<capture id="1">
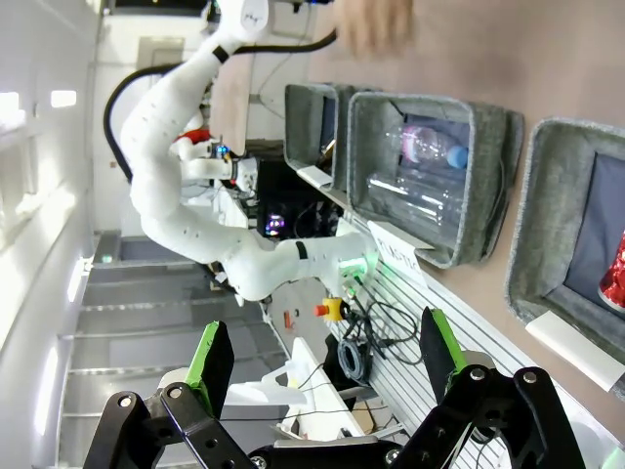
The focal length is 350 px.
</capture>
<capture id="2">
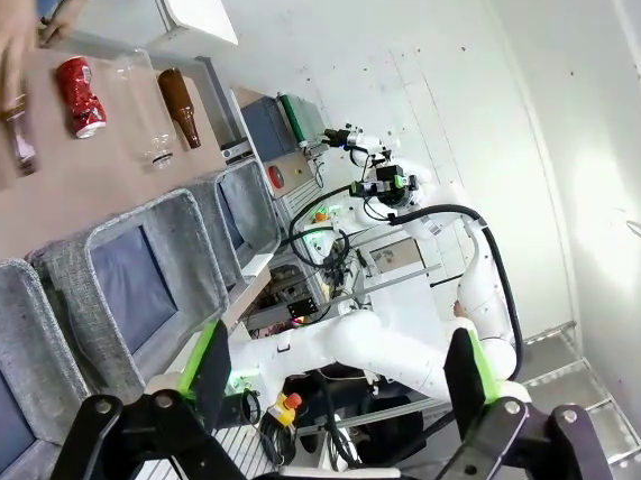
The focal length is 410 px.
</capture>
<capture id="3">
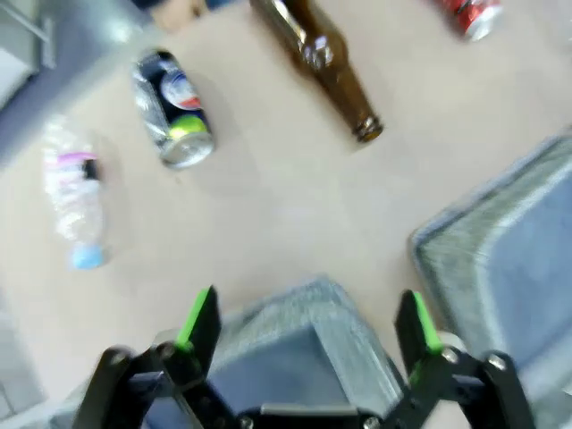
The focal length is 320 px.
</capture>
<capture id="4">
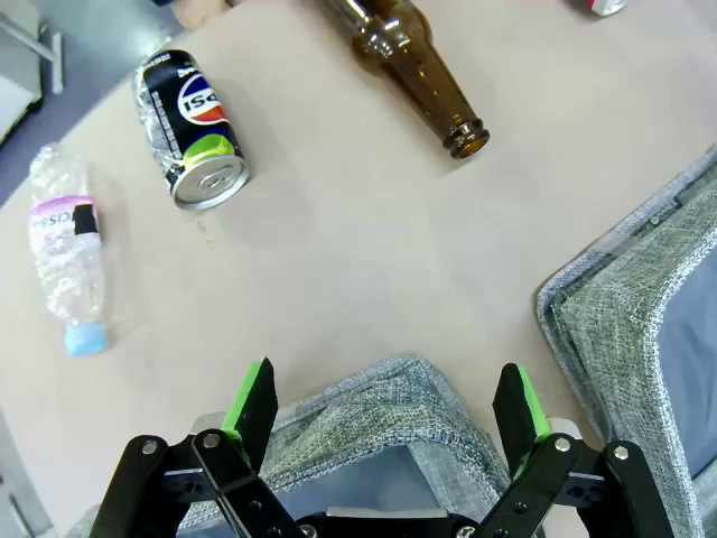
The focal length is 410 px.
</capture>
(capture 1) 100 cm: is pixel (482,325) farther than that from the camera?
No
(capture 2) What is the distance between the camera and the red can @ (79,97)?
Approximately 51.9 cm
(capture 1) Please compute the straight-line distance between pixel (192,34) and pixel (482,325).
Approximately 590.3 cm
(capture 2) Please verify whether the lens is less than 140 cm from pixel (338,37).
No
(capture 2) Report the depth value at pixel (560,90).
Approximately 236.5 cm
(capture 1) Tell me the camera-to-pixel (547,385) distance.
Approximately 8.4 cm
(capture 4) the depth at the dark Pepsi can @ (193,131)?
Approximately 22.3 cm
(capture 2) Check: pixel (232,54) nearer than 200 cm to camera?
No
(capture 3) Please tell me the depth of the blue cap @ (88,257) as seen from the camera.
Approximately 27.3 cm
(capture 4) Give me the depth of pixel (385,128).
Approximately 25.1 cm
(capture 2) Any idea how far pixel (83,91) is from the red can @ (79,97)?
Approximately 1.2 cm
